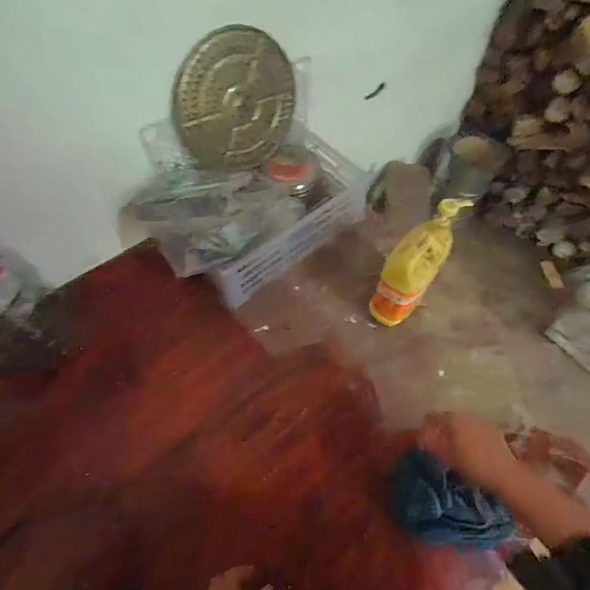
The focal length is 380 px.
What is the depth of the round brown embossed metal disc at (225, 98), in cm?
75.6
